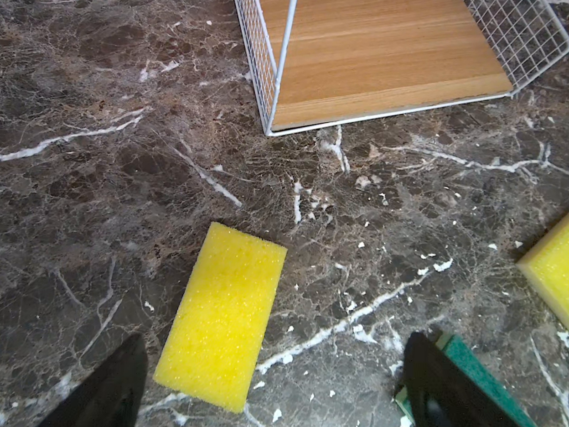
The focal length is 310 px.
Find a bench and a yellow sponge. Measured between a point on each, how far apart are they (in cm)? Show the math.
Bench: pixel (33, 147), depth ≈ 28.9 cm
Yellow sponge: pixel (223, 317), depth ≈ 23.6 cm
Gap in the image plane ≈ 22.5 cm
Depth gap = 28.9 - 23.6 = 5.3 cm
Total distance = √(gap in the image plane² + depth gap²) = √(22.5² + 5.3²) = 23.1 cm
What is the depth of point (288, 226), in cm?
28.8
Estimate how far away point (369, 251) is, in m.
0.287
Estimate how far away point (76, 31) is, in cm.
34.0
